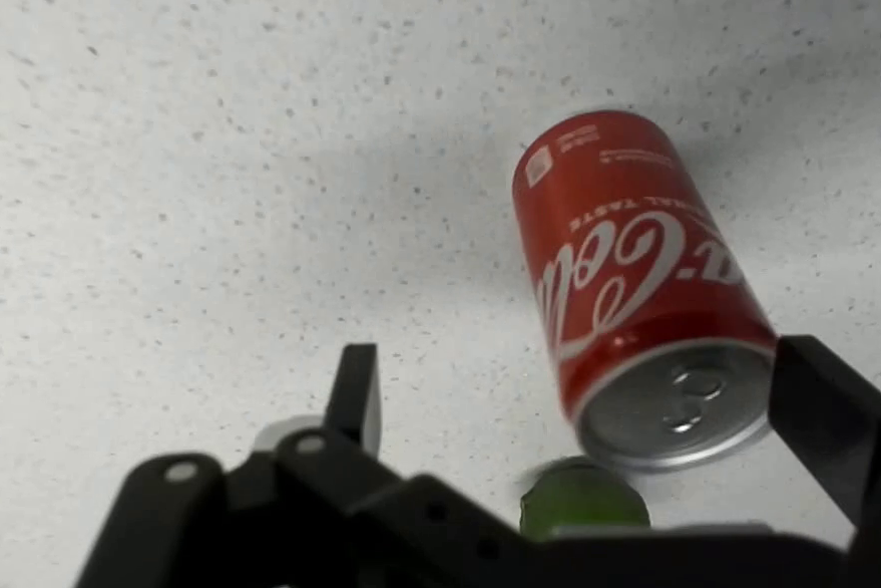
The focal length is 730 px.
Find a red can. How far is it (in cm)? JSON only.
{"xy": [631, 243], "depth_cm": 18.4}
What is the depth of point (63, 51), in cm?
21.0
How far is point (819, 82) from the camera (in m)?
0.240
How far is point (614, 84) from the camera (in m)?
0.233
